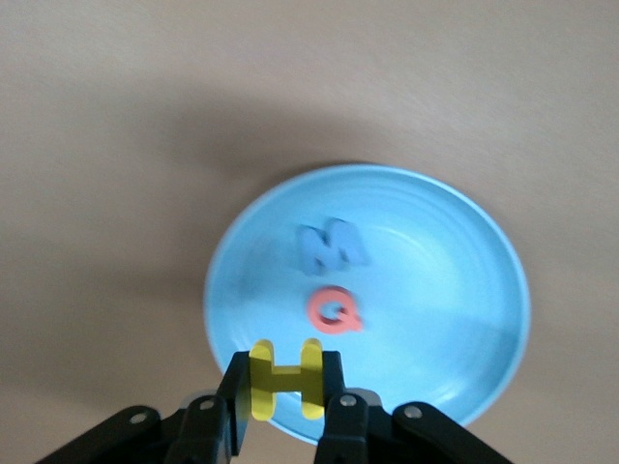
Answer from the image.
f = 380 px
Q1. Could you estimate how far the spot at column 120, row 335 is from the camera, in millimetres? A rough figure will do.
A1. 280

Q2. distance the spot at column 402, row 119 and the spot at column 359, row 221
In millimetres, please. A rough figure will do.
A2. 66

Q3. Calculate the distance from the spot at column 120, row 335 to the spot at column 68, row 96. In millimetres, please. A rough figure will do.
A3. 171

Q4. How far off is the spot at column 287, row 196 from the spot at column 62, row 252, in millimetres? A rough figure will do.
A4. 174

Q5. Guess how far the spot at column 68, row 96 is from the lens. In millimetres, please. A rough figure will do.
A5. 235

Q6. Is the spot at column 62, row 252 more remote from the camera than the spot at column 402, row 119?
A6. Yep.

